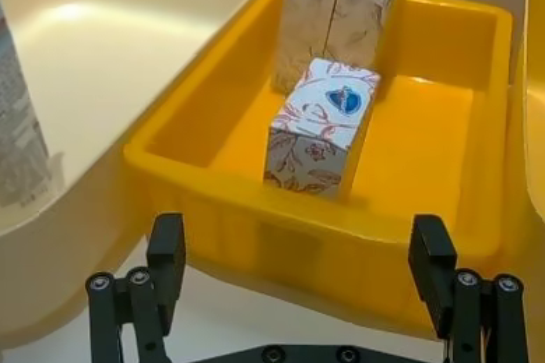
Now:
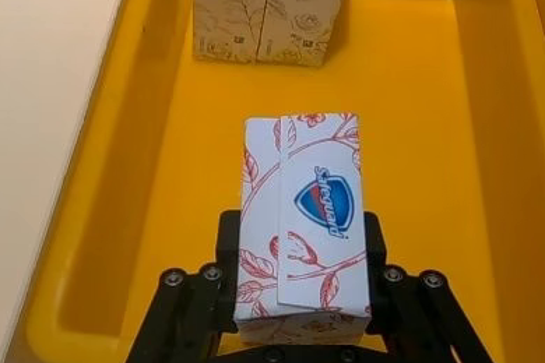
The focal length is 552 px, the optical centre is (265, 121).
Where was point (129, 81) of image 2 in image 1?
[222, 60]
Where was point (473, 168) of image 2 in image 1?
[458, 189]
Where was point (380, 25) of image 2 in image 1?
[412, 96]
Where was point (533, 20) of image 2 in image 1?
[504, 73]
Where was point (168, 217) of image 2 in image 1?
[223, 172]
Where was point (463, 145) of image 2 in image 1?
[455, 175]
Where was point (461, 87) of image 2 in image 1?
[464, 141]
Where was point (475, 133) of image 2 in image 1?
[466, 167]
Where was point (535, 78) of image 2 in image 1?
[494, 101]
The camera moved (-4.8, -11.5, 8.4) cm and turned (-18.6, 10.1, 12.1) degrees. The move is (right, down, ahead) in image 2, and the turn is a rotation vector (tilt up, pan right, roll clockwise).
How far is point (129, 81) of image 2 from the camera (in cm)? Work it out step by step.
Match in image 1: (222, 60)
Lens distortion: small
With the camera's turn undone = (222, 60) rotated by (18.6, -10.1, -12.1) degrees = (78, -116)
Parallax in y = -116 - 81 = -197 px
Pixels from centre = -116 - 121 = -237 px
Depth = (focal length * move down - pixels from centre * move ahead) / parallax = (552 * (-11.5) - (-237) * 8.4) / (-197) = (-6348 - (-1990.8)) / (-197) = -4357.2 / (-197) = 22.1 cm
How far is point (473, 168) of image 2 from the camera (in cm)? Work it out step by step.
Match in image 1: (458, 189)
Lens distortion: small
With the camera's turn undone = (458, 189) rotated by (18.6, -10.1, -12.1) degrees = (348, -22)
Parallax in y = -22 - 168 = -190 px
Pixels from centre = -22 - 121 = -143 px
Depth = (focal length * move down - pixels from centre * move ahead) / parallax = (552 * (-11.5) - (-143) * 8.4) / (-190) = (-6348 - (-1201.2)) / (-190) = -5146.8 / (-190) = 27.1 cm
